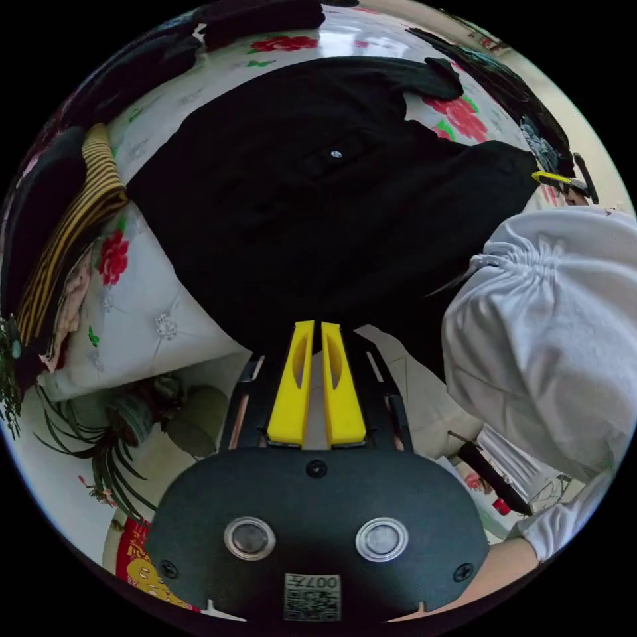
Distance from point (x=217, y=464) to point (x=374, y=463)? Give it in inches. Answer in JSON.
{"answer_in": 1.9}
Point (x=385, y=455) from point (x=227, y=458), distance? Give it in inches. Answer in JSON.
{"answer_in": 2.0}
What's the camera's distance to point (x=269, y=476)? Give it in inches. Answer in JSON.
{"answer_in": 1.7}
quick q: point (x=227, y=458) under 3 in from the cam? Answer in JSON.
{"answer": true}
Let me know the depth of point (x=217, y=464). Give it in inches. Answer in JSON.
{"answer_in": 1.7}
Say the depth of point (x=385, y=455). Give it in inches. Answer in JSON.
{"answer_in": 1.9}
